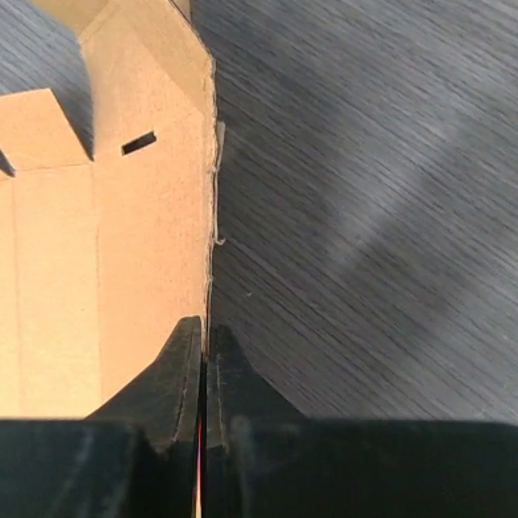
**For the next grasp on the box at column 54, row 259, shift left or shift right?**
Left

**Give the along-axis distance from the fingertip plane to the box at column 54, row 259. No need to be exact.**
Approximately 80 millimetres

